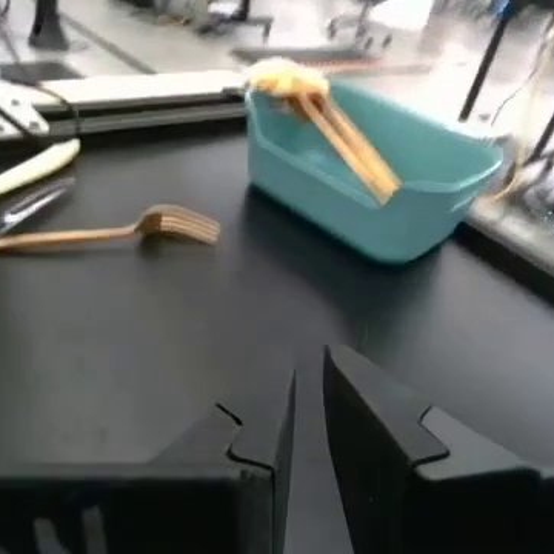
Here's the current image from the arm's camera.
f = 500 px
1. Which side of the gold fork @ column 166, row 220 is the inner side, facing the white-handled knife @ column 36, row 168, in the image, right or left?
Left
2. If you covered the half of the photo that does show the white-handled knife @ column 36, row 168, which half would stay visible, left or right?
Right
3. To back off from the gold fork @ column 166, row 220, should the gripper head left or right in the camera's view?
Right
